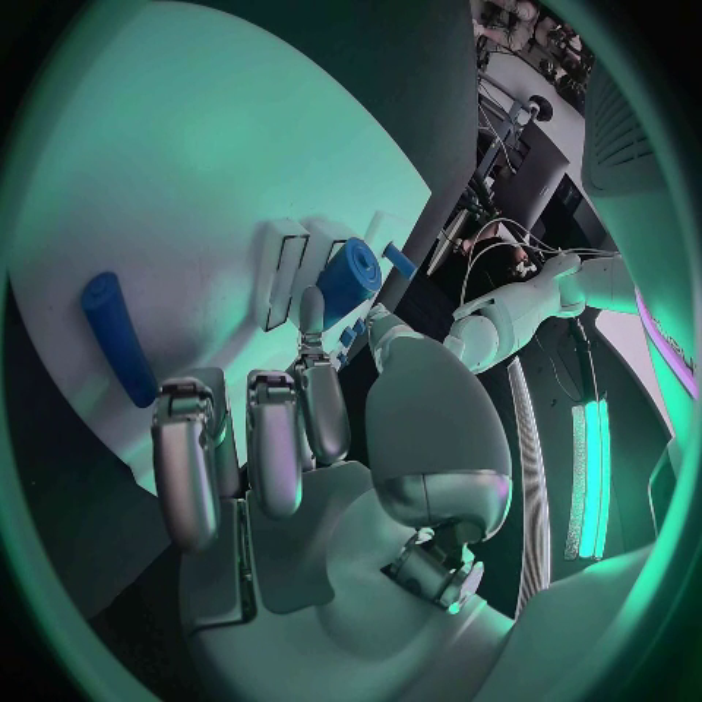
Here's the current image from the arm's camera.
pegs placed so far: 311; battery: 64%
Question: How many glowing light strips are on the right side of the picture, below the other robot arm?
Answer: One.

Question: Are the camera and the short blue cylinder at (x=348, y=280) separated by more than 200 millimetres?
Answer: No.

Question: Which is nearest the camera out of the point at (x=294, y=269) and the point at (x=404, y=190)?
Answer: The point at (x=294, y=269).

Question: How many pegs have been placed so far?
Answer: So far, 311 pegs have been placed.

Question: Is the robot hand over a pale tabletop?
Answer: Yes, it is.

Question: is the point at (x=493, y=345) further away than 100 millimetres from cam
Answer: Yes.

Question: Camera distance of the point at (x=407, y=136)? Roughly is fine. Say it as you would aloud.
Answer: One hundred thirty millimetres.

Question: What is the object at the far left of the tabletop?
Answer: A long blue cylinder.

